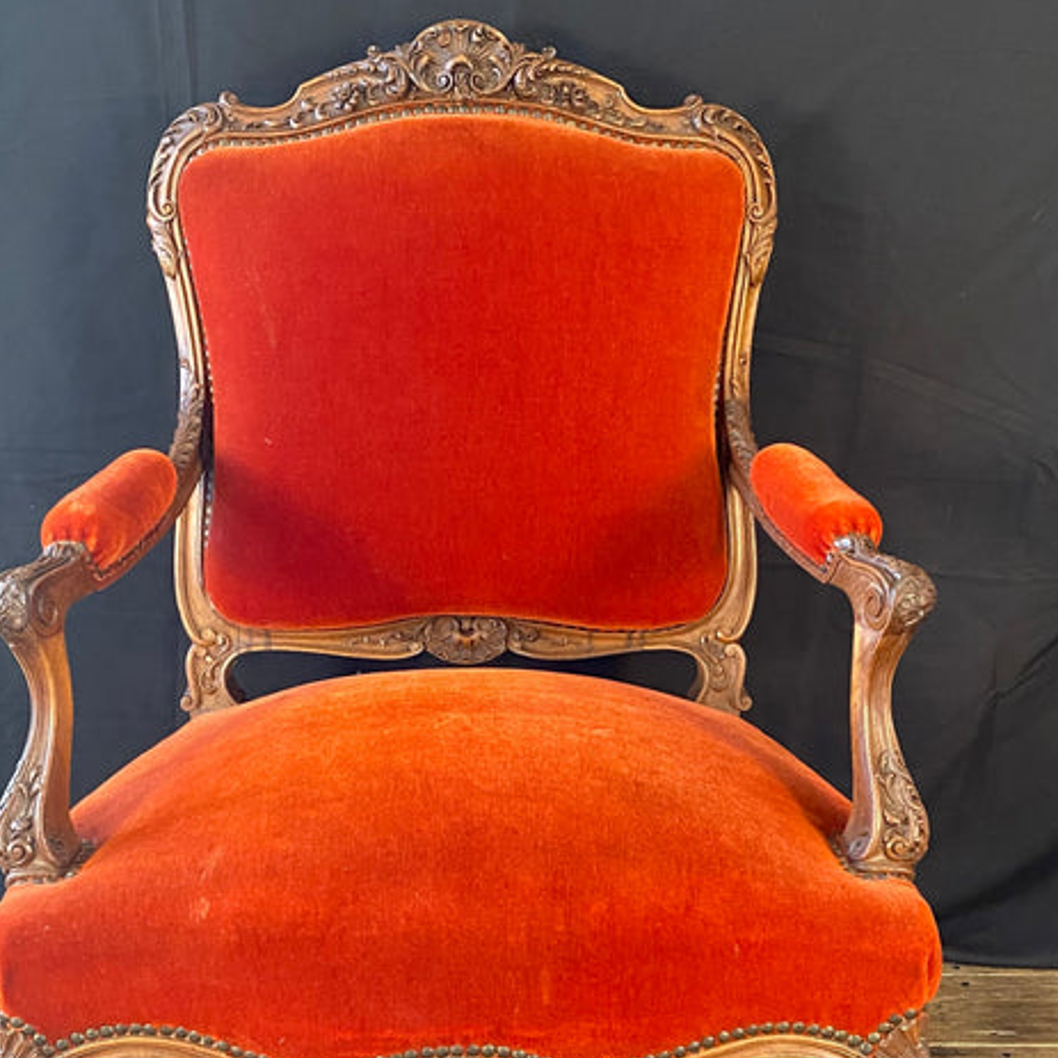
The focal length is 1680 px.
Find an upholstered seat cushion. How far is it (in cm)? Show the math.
Position in the image: (460, 883)
Opposite edges: (1, 903), (906, 883)
Size in the image = sqrt((906 - 1)**2 + (903 - 883)**2) = 905 px
Actual size ~ 66.0 cm
Depth = focal length * actual size / size in the image = 1680 * 66.0 / 905 = 122.5 cm
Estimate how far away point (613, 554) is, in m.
1.623
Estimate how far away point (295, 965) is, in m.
1.207
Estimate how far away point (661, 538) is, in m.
1.622
